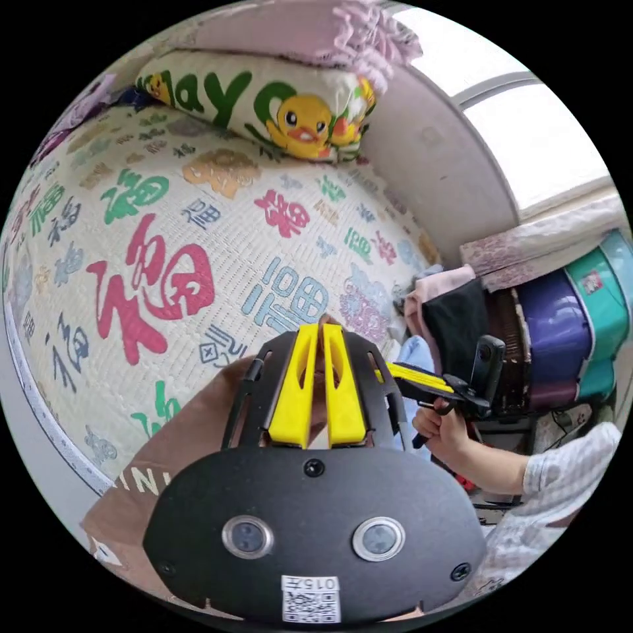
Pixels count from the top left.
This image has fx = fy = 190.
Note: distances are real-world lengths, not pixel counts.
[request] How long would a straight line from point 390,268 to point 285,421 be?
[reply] 57.4 cm
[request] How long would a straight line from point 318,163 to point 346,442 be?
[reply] 72.9 cm
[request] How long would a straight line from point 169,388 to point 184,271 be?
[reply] 17.5 cm
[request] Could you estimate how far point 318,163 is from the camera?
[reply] 49.2 cm
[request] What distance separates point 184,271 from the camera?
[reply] 23.8 cm
